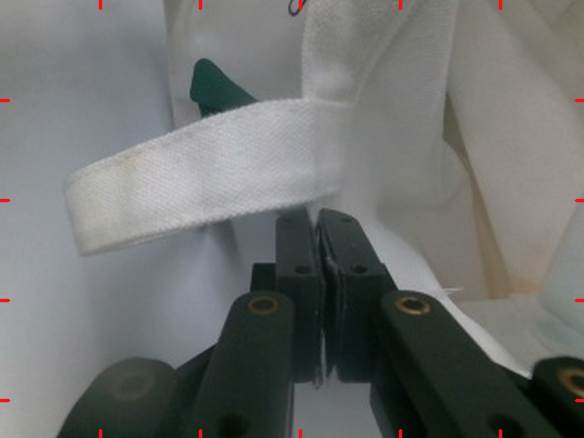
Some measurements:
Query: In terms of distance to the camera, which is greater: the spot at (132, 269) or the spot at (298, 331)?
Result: The spot at (132, 269).
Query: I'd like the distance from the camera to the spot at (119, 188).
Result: 8.6 cm.
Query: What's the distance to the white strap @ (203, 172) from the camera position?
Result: 8.3 cm.
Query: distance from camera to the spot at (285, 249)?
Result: 8.8 cm.
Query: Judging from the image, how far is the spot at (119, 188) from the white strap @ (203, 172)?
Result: 2.0 cm.
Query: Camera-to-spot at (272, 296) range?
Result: 7.4 cm.
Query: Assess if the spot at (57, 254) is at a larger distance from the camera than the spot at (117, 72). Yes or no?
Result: No.
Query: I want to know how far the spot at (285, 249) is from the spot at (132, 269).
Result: 15.4 cm.
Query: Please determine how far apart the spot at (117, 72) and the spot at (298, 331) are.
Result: 29.2 cm.
